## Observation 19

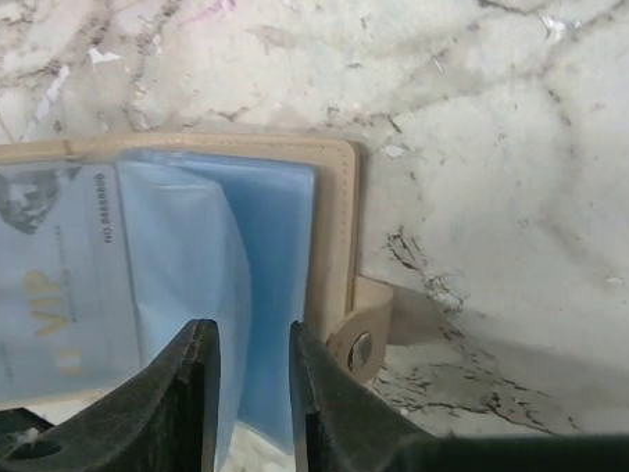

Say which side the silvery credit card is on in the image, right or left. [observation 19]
Left.
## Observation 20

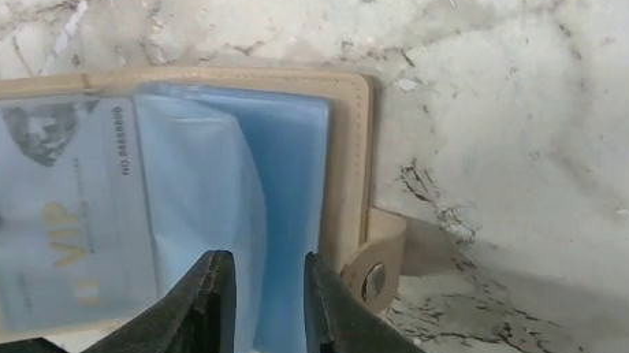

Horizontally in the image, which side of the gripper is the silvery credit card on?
Left.
